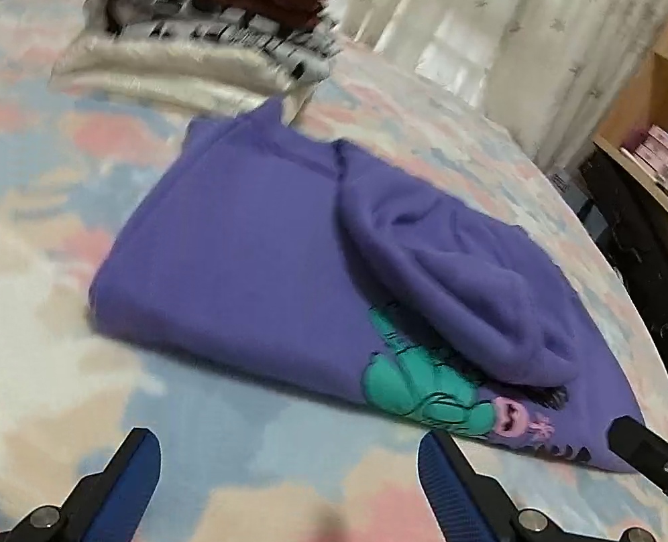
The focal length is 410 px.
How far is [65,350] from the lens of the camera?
156 mm

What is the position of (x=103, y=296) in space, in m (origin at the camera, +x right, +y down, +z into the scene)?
(-0.107, 0.009, 0.172)

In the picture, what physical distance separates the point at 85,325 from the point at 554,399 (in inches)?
12.84

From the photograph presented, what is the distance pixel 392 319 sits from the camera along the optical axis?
10.04 inches

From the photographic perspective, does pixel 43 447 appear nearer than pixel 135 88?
Yes

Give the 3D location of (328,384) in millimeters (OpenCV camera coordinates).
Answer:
(-2, 57, 204)

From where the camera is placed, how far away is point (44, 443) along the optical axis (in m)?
0.119

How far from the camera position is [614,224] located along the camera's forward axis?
3.589 feet

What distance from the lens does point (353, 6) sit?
1.230 m

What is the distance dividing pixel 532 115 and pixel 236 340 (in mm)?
1459

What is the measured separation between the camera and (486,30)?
4.122 feet

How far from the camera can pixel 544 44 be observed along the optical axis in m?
1.145

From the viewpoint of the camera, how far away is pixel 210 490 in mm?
140

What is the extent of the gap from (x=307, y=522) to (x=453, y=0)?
155.7 cm

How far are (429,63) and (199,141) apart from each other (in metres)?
1.364

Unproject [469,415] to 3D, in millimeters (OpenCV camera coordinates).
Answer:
(84, 84, 231)

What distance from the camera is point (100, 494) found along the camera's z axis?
0.219ft

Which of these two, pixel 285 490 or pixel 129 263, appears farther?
pixel 129 263

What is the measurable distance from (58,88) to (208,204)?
0.289 meters

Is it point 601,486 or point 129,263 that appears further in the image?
point 601,486

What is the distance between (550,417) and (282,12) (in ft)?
1.519

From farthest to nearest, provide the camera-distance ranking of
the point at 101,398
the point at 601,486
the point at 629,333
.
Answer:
the point at 629,333
the point at 601,486
the point at 101,398

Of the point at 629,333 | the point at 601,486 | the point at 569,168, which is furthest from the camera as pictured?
the point at 569,168
